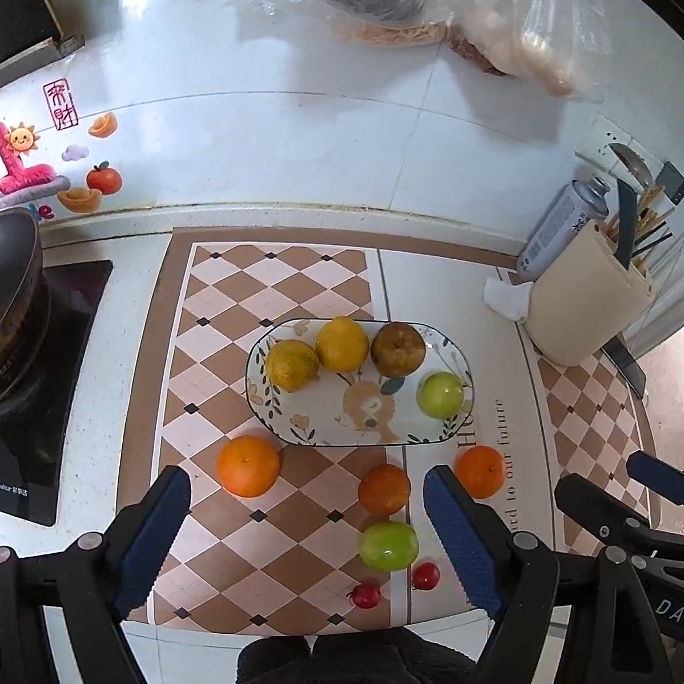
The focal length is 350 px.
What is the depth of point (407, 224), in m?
0.514
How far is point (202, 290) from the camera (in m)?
0.465
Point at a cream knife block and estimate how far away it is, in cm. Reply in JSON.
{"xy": [588, 310], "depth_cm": 36.0}
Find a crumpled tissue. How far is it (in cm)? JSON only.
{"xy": [505, 296], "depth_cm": 49.3}
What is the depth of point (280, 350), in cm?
36.6
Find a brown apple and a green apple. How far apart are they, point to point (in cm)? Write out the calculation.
Brown apple: at (398, 349), depth: about 37.5 cm
Green apple: at (441, 394), depth: about 36.0 cm
Difference in the image plane: about 6.8 cm
Depth difference = 37.5 - 36.0 = 1.5 cm
Distance = sqrt(difference in the image plane^2 + depth difference^2) = sqrt(6.8^2 + 1.5^2) = 7.0 cm
